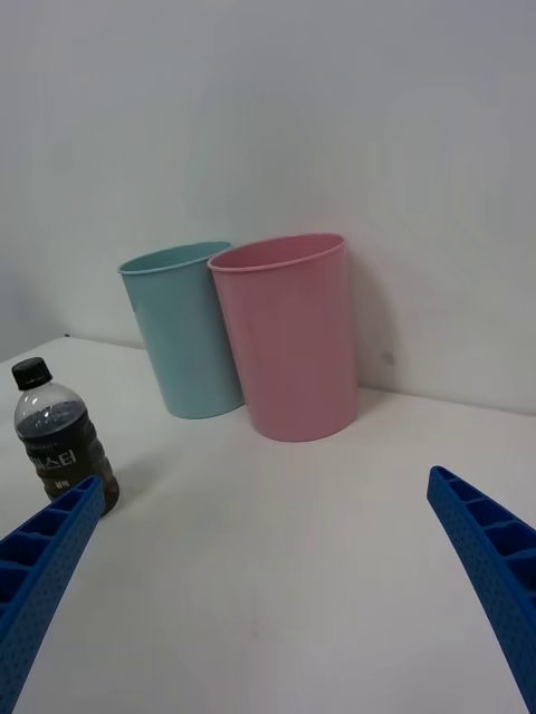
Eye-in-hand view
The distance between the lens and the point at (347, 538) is 393 millimetres.
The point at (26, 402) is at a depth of 424 millimetres.
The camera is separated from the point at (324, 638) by 314 millimetres.
